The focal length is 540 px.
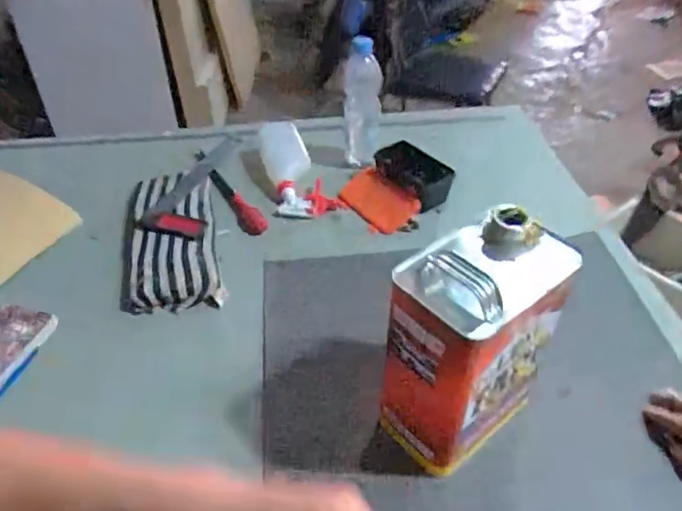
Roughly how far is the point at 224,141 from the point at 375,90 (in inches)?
13.09

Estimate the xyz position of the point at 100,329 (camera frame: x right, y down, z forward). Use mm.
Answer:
(-445, 136, 974)

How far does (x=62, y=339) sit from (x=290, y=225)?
1.562 ft

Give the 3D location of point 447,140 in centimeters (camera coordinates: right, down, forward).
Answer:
(23.4, -25.3, 118.3)

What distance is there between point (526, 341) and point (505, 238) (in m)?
0.10

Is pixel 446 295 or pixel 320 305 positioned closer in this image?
pixel 446 295

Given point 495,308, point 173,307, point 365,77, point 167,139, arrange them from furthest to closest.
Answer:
point 167,139 → point 365,77 → point 173,307 → point 495,308

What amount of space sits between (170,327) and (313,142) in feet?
1.66

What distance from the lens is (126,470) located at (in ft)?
1.07

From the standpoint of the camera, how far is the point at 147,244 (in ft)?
2.81

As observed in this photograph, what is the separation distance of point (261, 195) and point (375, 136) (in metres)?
0.24

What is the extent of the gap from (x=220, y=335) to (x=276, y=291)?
5.44 inches

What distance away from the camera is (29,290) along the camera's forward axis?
99.5 centimetres

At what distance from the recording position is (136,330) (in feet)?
3.22

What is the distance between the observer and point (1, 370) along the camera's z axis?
702 mm

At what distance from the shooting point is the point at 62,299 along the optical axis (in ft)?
3.22

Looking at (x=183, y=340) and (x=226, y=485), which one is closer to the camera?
(x=226, y=485)

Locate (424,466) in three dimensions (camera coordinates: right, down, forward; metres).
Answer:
(0.091, 0.233, 0.595)

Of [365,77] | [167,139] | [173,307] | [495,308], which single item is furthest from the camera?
[167,139]

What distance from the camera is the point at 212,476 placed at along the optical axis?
1.061 ft

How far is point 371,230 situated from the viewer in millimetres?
922

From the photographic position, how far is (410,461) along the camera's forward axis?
599 millimetres
